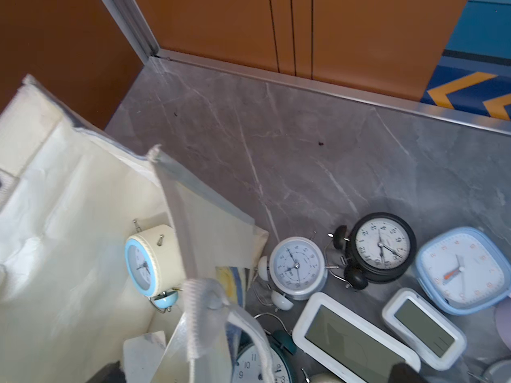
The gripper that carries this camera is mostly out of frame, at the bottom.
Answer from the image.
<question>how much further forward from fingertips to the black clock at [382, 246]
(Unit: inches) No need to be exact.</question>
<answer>10 in</answer>
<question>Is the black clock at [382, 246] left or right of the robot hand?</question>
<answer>Right</answer>
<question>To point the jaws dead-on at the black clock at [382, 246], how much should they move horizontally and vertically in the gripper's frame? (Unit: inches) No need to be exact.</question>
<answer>Right: 7 in, then down: 4 in</answer>
